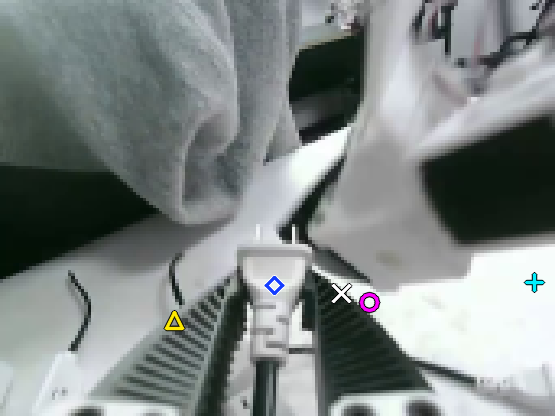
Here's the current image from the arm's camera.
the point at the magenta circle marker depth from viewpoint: 282 mm
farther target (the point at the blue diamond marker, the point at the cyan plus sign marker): The point at the cyan plus sign marker
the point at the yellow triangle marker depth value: 100 mm
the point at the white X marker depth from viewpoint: 113 mm
